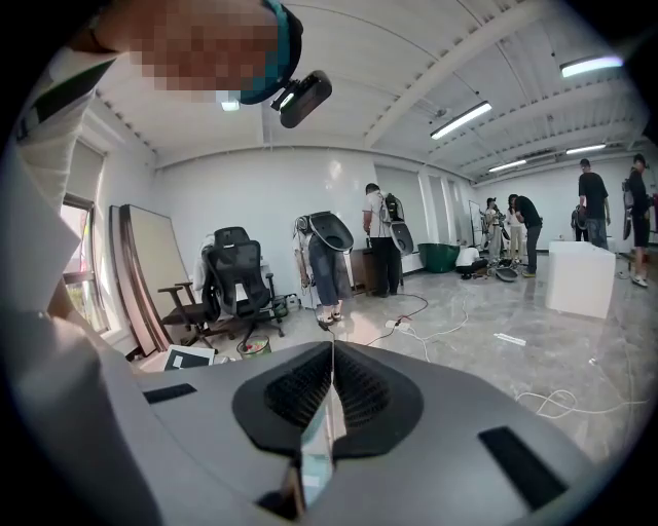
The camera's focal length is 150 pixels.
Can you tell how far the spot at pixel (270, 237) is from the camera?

7.5 feet

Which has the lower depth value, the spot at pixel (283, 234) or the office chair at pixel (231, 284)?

the office chair at pixel (231, 284)

